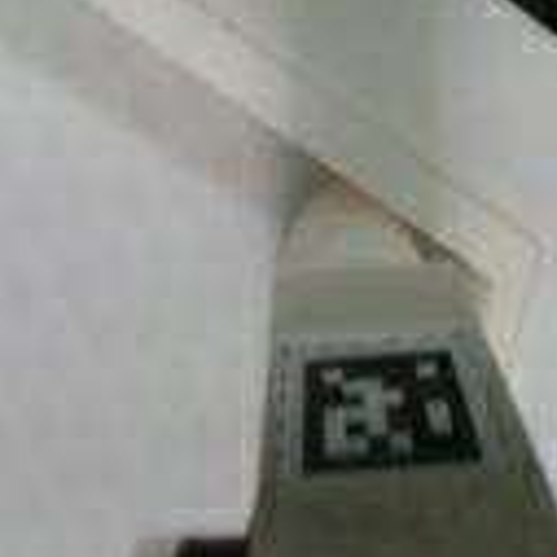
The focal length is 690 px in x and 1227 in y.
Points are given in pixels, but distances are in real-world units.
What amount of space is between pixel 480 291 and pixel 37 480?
100mm

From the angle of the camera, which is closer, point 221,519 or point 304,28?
point 304,28

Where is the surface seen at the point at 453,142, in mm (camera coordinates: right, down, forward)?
(31, -14, 121)

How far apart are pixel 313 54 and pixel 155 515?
7.5 cm

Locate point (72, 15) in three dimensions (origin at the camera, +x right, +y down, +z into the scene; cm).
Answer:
(-4.1, -3.0, 14.5)

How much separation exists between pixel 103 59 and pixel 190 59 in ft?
0.11

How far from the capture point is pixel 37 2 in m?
0.14

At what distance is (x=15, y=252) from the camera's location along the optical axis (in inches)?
6.03

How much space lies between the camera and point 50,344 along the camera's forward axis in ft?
0.51

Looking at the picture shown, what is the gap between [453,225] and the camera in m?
0.12

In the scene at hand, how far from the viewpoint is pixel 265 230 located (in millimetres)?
151

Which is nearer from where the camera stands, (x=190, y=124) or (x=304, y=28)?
(x=304, y=28)

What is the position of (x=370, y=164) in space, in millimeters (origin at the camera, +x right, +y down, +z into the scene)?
(16, -11, 122)

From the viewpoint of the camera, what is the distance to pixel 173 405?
15.8 centimetres

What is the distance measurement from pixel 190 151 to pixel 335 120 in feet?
0.13

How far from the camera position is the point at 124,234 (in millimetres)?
152

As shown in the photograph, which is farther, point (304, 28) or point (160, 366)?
point (160, 366)

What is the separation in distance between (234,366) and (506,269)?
6.2 centimetres

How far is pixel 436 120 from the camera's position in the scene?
4.74 inches

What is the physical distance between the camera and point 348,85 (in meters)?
0.12

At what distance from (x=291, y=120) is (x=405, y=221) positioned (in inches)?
0.96
